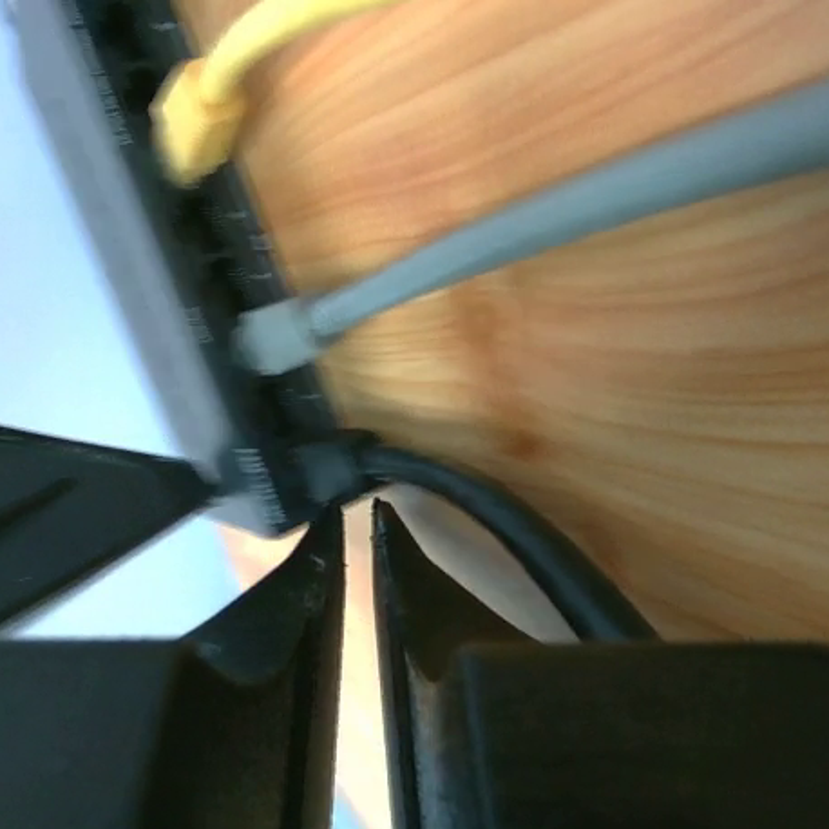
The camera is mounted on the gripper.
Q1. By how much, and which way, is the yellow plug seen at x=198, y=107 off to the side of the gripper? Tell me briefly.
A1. That's 3.0 centimetres to the left.

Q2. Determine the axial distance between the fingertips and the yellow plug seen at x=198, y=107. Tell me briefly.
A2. 4.6 centimetres or so.

